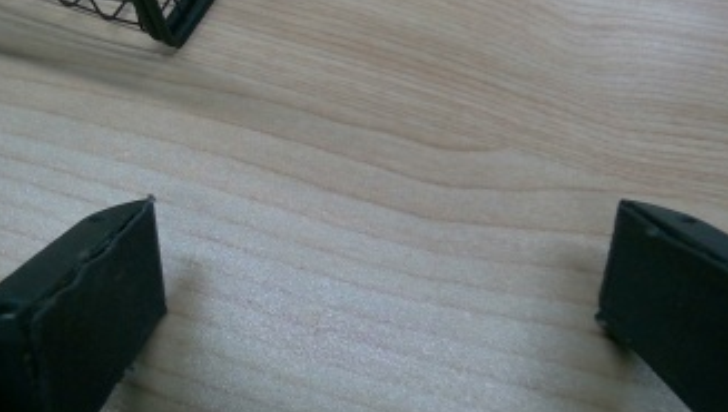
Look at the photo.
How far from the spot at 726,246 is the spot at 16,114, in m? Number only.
0.146
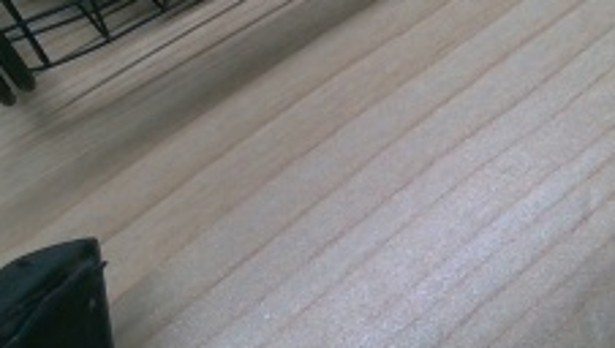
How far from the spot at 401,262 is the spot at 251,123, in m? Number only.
0.042
